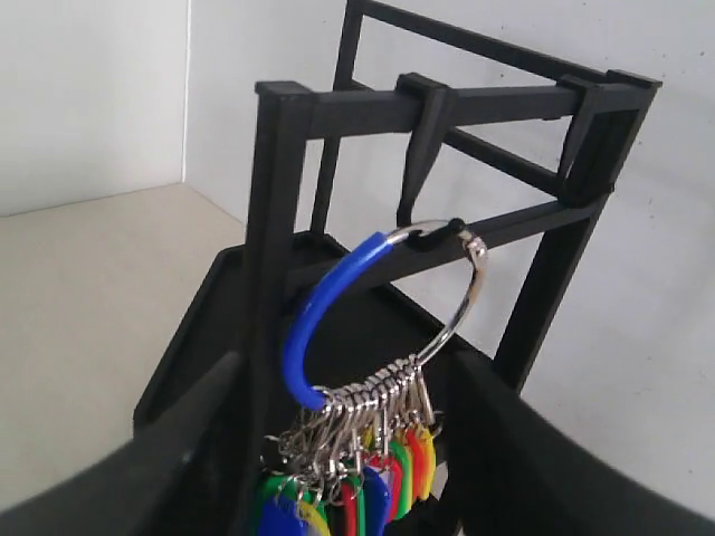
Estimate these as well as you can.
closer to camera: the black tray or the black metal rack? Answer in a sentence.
The black metal rack is the nearer one.
